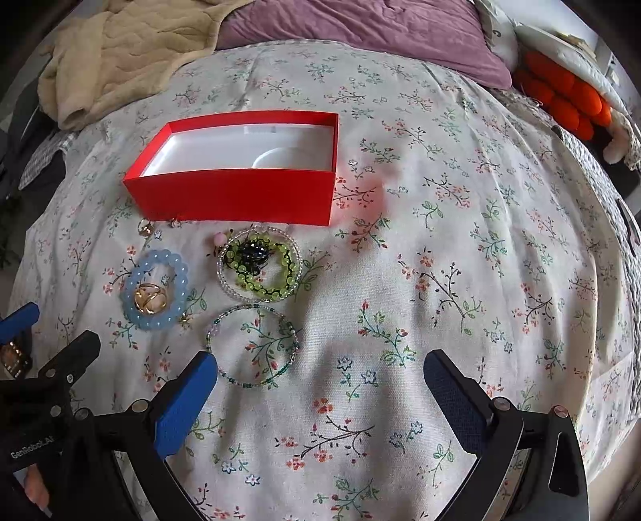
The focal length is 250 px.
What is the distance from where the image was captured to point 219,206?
0.180 metres

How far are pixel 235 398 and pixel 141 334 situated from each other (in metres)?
0.093

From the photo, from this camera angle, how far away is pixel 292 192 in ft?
0.544

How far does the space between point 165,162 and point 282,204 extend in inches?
5.10

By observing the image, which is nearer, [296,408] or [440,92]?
[296,408]

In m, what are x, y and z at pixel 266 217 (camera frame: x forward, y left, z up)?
(0.193, 0.045, 0.052)

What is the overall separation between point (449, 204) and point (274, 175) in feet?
0.552

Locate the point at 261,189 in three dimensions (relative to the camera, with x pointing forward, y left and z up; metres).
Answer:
(0.164, 0.043, 0.066)

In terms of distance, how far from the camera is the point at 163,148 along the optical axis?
18.2 centimetres

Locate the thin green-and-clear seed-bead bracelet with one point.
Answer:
(253, 346)

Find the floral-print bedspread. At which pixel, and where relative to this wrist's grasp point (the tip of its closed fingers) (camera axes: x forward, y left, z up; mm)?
(461,249), offset (61, -121, 65)

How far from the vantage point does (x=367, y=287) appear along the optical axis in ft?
0.571

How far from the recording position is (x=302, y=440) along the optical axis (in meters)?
0.129

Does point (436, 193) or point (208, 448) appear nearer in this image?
point (208, 448)

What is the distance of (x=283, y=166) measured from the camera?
0.598 feet

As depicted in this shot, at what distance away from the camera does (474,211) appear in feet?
0.692

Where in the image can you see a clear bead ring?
(259,263)

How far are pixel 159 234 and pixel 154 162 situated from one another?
7.2 cm

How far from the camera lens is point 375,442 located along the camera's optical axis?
13.0 centimetres

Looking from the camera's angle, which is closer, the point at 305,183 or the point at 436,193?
the point at 305,183
